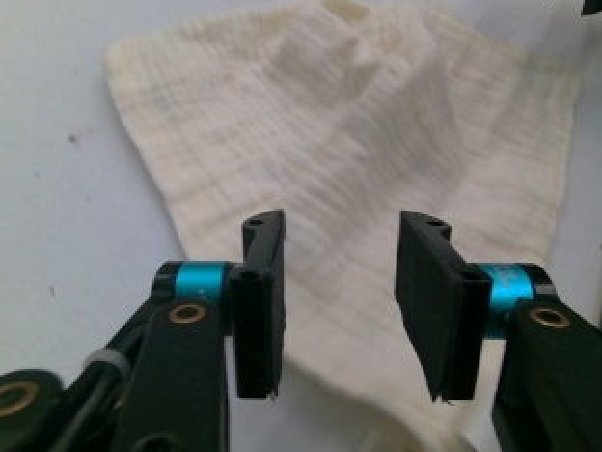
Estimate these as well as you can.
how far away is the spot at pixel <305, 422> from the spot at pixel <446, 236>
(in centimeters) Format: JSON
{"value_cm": 9.2}

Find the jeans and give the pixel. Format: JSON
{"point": null}

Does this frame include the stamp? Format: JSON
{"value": false}

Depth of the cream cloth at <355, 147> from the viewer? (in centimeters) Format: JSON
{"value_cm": 21.5}

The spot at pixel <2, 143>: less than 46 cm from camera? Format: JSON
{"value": true}

